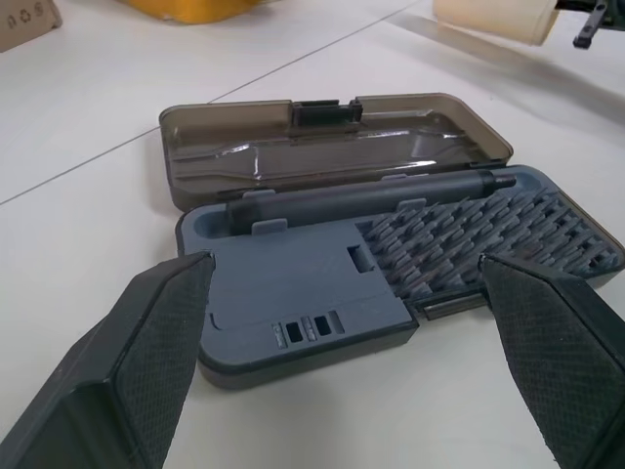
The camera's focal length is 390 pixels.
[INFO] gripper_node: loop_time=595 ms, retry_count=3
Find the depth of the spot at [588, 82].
Measured from the camera, the spot at [588, 82] is 0.365 meters away.
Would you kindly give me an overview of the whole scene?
An open dark grey-blue case with a see-through, smoky lid rests on a white surface, holding a long dark rod and rows of small pegs or bits. Two dark gripper fingers reach in from the lower corners. Parts of a cardboard item, a yellow object and a cream-coloured object show along the top edge.
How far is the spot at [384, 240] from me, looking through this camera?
The estimated depth of the spot at [384, 240] from the camera is 0.168 meters.
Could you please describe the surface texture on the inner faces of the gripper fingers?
The inner faces of the dark gripper fingers have a fine, grid-like texture.
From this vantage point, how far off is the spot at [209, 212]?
Measured from the camera, the spot at [209, 212] is 0.166 meters away.
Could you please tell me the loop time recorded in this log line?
The recorded loop time is 595 ms.
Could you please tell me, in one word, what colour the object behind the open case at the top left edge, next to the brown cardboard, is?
Yellow
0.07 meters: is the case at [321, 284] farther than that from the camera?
Yes
